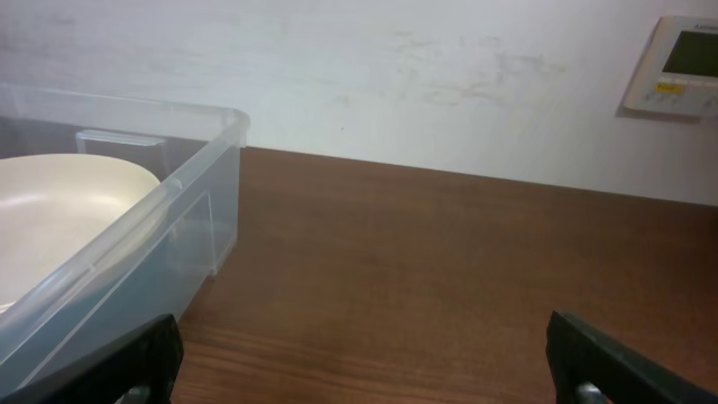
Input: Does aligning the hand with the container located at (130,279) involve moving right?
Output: No
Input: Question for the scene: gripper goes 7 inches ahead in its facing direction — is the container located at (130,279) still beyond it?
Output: No
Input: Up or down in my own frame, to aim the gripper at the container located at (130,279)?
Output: Down
